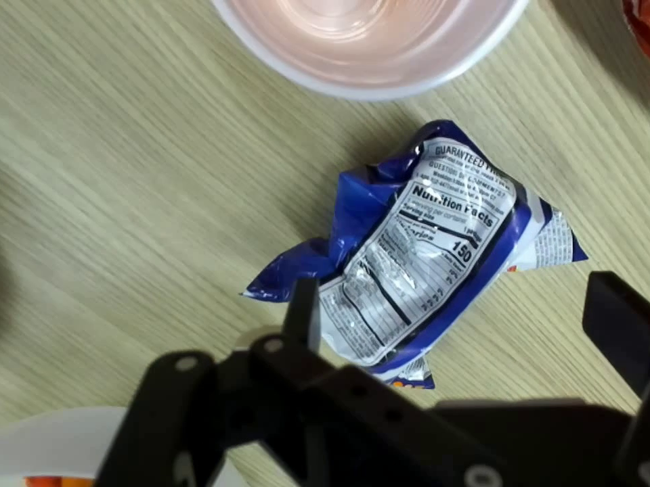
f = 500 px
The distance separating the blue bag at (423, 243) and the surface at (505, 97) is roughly 0.097 m.
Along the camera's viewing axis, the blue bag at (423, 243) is 0.220 m out.
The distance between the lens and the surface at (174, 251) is 0.270 m.
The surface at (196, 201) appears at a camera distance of 0.261 m.
